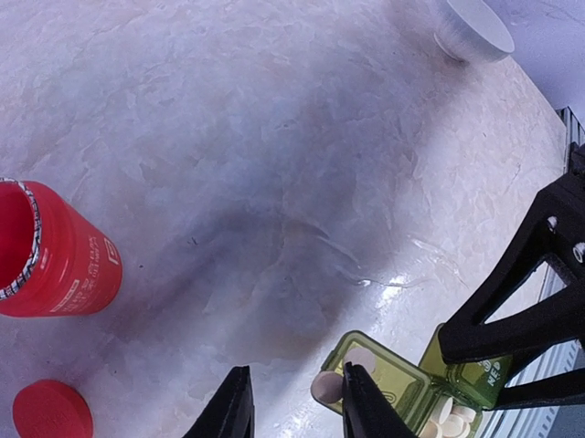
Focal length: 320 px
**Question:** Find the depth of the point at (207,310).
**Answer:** 18.5 cm.

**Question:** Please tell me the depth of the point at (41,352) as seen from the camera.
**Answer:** 14.5 cm.

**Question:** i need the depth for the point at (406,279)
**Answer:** 23.1 cm.

